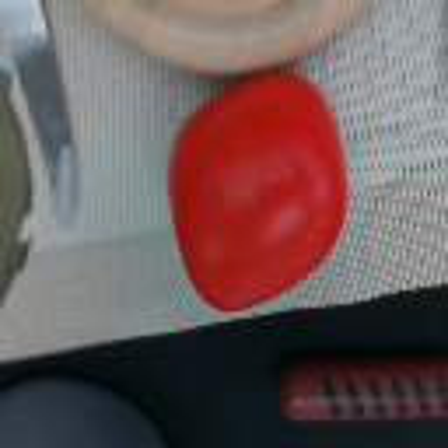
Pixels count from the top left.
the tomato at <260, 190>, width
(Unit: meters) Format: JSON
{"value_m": 0.054}
